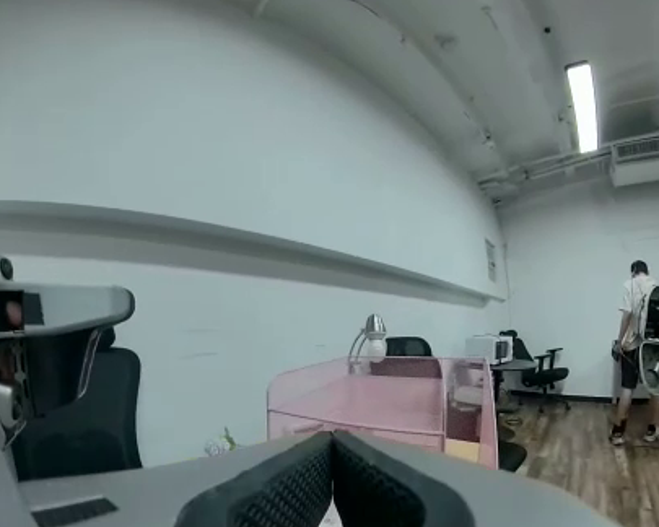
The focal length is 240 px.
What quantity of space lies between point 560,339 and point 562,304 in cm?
50.6

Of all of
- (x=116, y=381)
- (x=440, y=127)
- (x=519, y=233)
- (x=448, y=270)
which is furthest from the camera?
(x=519, y=233)

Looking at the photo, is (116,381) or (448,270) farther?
(448,270)

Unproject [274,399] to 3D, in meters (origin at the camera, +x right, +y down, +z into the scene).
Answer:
(-0.080, 0.190, 0.307)

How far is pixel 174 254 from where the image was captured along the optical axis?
3.173 feet

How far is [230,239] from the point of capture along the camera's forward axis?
44.65 inches

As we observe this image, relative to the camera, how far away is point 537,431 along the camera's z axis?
1.695 metres

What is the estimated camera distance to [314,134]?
56.18 inches

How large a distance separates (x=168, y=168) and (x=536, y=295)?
4464mm

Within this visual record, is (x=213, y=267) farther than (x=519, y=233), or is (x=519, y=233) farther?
(x=519, y=233)

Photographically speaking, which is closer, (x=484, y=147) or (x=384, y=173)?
(x=384, y=173)

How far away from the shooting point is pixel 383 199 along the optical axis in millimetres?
1700

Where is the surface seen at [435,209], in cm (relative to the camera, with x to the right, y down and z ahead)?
(97.1, -52.7, 220.0)

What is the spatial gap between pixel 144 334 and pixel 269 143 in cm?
105.1

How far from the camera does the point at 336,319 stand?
4.659 ft

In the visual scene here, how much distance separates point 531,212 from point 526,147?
1.155 m

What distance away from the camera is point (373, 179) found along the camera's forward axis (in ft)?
5.510

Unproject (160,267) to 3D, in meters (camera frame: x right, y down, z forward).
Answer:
(-0.703, -0.006, 0.917)

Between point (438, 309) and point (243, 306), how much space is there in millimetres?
1828

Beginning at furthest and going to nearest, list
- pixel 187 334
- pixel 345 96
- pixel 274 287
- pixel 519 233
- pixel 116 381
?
1. pixel 519 233
2. pixel 345 96
3. pixel 274 287
4. pixel 187 334
5. pixel 116 381

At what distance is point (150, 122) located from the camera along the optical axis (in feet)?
2.842

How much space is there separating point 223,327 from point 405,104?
2530mm

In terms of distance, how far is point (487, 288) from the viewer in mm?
2790
